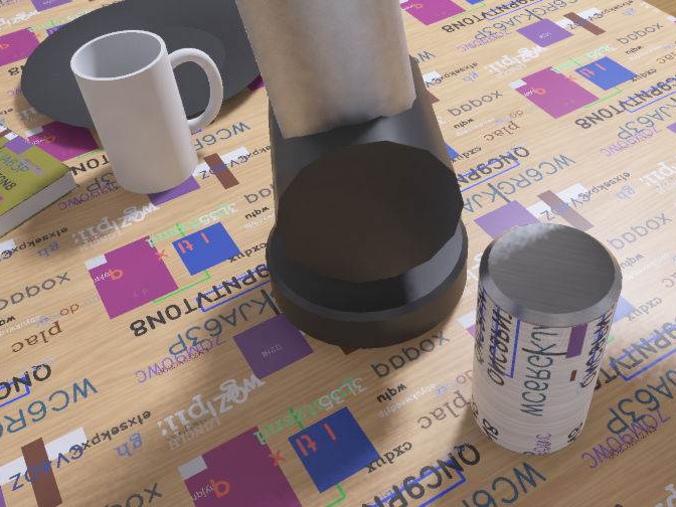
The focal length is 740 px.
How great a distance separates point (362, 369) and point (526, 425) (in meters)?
0.114

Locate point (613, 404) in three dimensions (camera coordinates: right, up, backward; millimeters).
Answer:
(160, -88, -427)

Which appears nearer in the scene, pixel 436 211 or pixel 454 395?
pixel 436 211

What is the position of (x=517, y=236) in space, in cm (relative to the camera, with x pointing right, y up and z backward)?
(8.8, 0.8, -35.9)

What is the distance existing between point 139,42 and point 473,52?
0.309 meters

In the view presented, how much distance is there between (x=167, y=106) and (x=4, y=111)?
232mm

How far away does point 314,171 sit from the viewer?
0.376 meters

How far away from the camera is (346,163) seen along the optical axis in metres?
0.374

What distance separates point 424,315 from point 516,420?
0.096 m

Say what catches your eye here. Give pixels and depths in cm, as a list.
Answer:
- can (540,334): 33.0 cm
- mug (143,107): 54.5 cm

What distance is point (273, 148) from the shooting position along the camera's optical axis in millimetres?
430

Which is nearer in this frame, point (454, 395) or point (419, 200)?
point (419, 200)

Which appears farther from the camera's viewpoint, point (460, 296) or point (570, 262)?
point (460, 296)

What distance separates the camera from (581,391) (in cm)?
36.9

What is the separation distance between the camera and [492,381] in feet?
1.239

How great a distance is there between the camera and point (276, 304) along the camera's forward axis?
505 millimetres

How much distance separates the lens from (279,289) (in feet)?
1.551

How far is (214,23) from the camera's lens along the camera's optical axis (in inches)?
30.23
